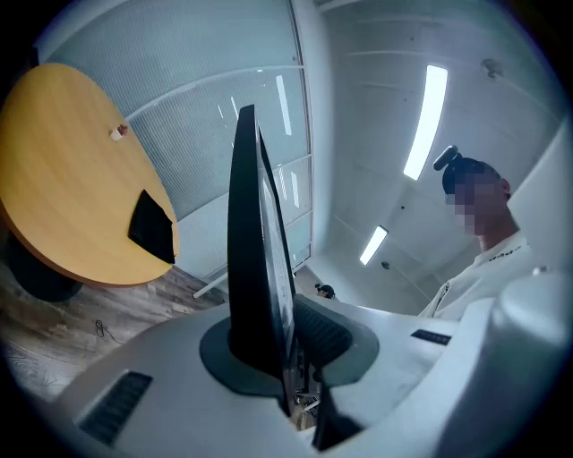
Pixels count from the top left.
### Is the surface at column 380, row 168 less than 0.97 m out from the lens? Answer yes or no.
no

### Is the surface at column 356, row 184 less than 1.1 m out from the lens? Answer yes or no.
no

### Is the surface at column 336, row 216 less than 2 m out from the lens? Answer yes or no.
no

### Is the surface at column 397, row 282 less than 7.1 m out from the lens? Answer yes or no.
yes

### Is the surface at column 303, row 175 less than 5 m out from the lens? Answer yes or no.
yes

### Is the surface at column 350, row 250 less than 5 m out from the lens? Answer yes or no.
yes

### what is distance of the surface at column 363, row 203 to the camera
Use a full sentence.
The surface at column 363, row 203 appears at a camera distance of 2.80 m.

### What distance is there between the surface at column 397, row 282 and the surface at column 350, row 250? Use a full sentence.
The segment joining the surface at column 397, row 282 and the surface at column 350, row 250 has a length of 1.65 m.

